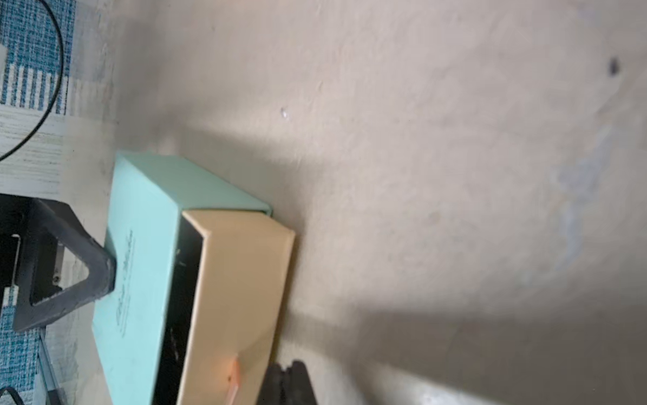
<question>From where the camera sits, does pixel column 405, row 105 lie nearer than pixel column 572, row 82? Write 1 for yes and 0 for no.</question>
<answer>0</answer>
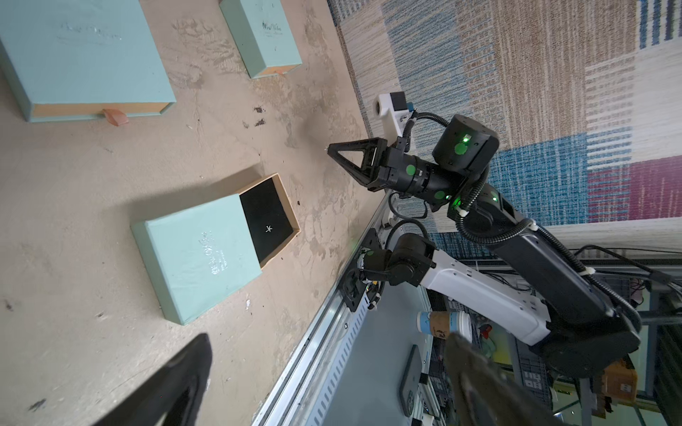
<question>From where the camera sits, does pixel column 267, row 308 lie nearer than pixel column 414, row 134? Write 1 for yes and 0 for no.</question>
<answer>1</answer>
